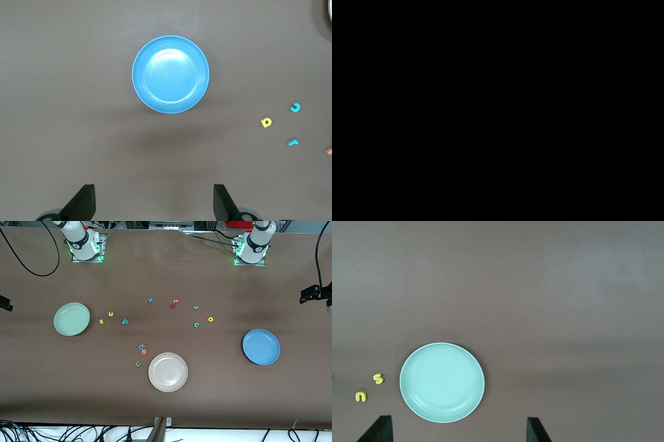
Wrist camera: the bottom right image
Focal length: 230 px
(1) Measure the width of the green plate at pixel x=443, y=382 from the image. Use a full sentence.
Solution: Width-wise, the green plate at pixel x=443, y=382 comes in at 200 mm.
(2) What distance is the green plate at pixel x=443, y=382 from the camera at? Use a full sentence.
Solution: In camera coordinates, the green plate at pixel x=443, y=382 has a depth of 554 mm.
